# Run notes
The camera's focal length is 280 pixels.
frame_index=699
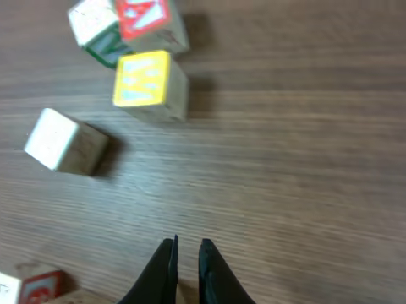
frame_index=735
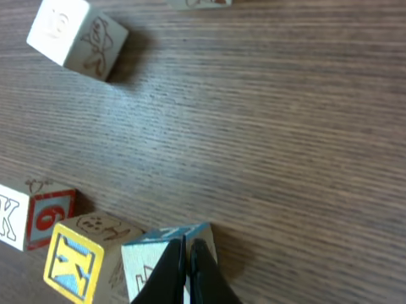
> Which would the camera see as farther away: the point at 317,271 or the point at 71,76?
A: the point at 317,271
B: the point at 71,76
B
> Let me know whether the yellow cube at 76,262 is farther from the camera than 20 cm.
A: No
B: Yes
A
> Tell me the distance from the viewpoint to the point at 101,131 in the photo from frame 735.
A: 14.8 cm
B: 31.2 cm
A
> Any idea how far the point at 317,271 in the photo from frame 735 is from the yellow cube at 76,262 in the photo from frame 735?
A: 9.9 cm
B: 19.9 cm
A
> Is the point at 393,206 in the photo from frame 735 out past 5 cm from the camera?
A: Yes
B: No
A
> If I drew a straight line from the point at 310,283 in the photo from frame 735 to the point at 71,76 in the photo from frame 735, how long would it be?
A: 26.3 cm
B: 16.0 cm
B
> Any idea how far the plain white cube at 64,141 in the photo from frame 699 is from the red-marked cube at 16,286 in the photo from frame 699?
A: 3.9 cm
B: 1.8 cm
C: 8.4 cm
C
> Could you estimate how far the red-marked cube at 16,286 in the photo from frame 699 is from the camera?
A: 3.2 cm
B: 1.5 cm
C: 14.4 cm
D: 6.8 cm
C
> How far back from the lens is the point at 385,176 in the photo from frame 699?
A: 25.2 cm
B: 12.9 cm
B
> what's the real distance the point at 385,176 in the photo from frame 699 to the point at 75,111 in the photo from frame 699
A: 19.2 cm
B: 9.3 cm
A
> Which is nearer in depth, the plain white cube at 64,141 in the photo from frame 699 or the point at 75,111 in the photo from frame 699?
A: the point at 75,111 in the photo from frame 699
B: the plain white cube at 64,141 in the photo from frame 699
B
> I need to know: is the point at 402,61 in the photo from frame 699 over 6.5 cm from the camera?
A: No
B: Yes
B
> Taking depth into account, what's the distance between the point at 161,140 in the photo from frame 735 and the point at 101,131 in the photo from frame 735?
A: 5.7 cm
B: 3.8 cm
B
